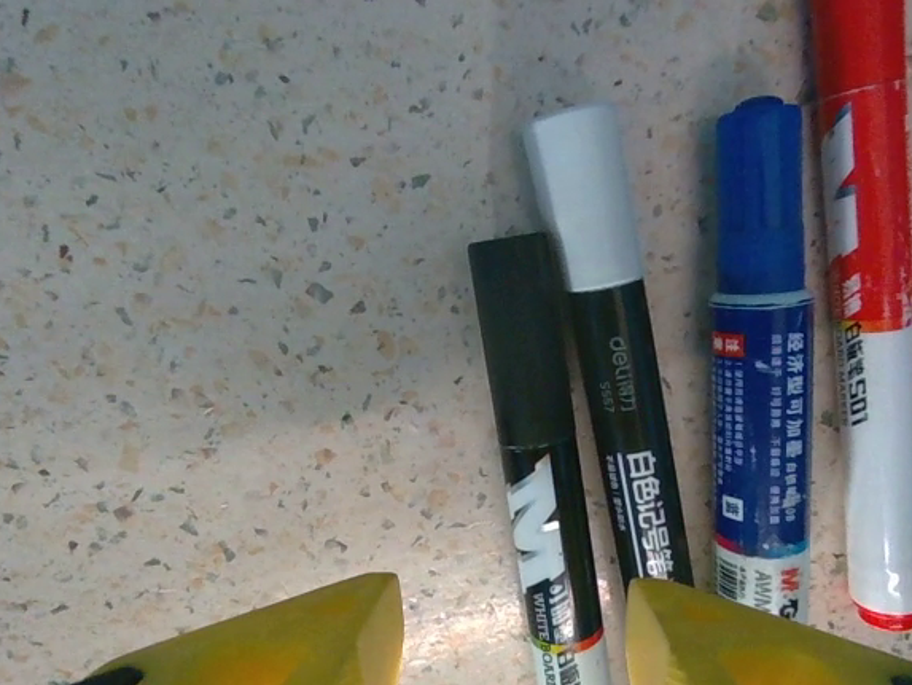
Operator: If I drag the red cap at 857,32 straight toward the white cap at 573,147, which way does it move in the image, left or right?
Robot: left
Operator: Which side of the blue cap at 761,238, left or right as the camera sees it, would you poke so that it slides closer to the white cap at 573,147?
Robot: right
